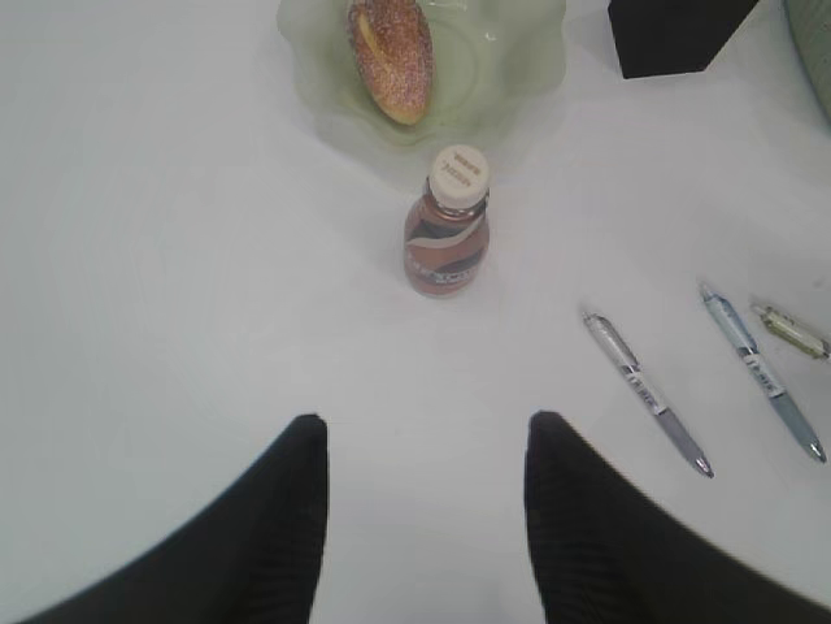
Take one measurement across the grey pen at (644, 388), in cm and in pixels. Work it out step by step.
True span ≈ 14.2 cm
Opposite edges: (589, 312), (710, 478)
Span in the image = √((710 - 589)² + (478 - 312)²) = 205 px
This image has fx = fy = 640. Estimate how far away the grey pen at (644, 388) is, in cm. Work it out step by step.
Distance from the camera = focal length · true span / span in the image = 640 · 14.2 / 205 = 44.3 cm
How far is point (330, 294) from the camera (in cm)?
48.2
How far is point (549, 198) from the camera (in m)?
0.508
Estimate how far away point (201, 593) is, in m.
0.066
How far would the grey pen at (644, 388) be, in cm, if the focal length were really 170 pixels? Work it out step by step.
Distance from the camera = focal length · true span / span in the image = 170 · 14.2 / 205 = 11.8 cm
